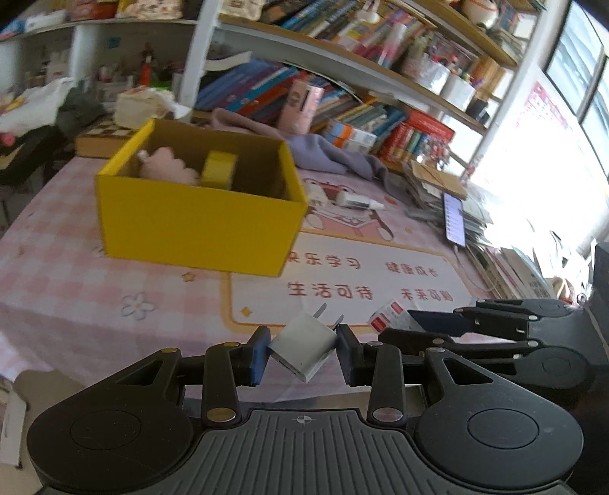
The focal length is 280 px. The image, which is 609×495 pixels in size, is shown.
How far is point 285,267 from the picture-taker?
0.399 meters

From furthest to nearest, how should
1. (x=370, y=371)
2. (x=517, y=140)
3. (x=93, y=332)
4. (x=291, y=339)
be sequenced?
(x=517, y=140) → (x=93, y=332) → (x=291, y=339) → (x=370, y=371)

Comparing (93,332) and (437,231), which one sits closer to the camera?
(93,332)

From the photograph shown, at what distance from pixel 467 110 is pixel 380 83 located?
1.042ft

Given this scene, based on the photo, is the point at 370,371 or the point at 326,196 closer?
the point at 370,371

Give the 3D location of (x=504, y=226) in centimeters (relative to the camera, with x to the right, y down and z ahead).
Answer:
(100.6, -18.6, 117.9)

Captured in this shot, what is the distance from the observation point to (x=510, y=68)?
61.5 centimetres

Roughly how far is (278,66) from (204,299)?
669 mm

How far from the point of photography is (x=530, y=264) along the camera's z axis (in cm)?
58.3

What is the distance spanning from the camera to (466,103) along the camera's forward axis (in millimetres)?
691

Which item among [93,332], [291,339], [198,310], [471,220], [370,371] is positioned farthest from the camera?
[471,220]

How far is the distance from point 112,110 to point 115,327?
611mm

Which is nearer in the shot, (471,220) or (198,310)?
(198,310)

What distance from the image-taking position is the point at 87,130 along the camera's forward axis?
16.36 inches

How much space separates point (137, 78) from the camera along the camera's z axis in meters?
0.612

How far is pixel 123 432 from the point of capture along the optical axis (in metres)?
0.045

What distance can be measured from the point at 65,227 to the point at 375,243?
53.5 centimetres

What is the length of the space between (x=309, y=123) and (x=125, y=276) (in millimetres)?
623

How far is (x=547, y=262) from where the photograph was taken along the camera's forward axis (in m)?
1.374

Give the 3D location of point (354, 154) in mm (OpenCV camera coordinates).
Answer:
(137, -306, 745)

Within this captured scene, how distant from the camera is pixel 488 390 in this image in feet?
0.199

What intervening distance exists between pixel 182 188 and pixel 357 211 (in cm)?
42.3

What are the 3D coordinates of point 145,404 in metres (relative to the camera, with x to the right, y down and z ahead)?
(-0.040, 0.035, 0.056)
